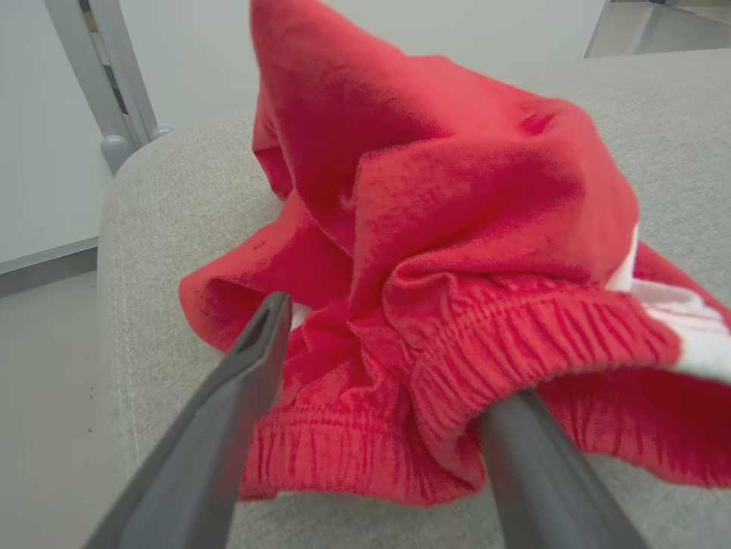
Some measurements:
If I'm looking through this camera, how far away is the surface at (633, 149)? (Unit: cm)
26.6 cm

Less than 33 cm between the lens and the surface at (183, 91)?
no

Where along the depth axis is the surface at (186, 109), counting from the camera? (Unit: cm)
55.5 cm

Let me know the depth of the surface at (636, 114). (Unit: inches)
12.1 in

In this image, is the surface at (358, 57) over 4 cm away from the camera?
yes

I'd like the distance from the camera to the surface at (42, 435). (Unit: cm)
45.7 cm

